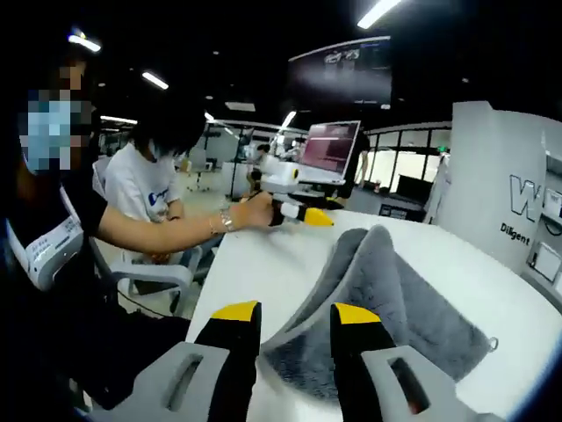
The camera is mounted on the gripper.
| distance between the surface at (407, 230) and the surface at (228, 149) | 5.48m |
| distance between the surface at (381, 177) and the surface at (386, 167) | 0.32m |
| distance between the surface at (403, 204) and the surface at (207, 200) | 3.33m |
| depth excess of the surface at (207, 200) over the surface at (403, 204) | 1.01m |
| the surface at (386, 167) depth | 4.42m |
